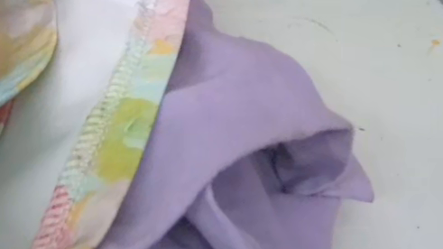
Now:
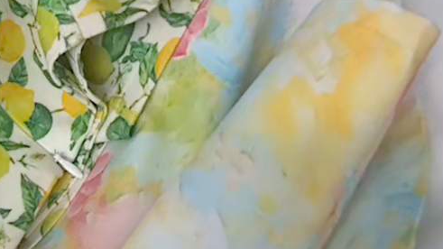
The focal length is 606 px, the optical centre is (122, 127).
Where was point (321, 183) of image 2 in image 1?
out of view
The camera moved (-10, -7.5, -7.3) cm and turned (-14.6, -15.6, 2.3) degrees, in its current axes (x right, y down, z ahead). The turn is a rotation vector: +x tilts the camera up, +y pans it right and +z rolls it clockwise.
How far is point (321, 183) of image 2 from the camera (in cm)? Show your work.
Same point in image 1: out of view, so can't triangulate
Depth by eye: about 22.9 cm
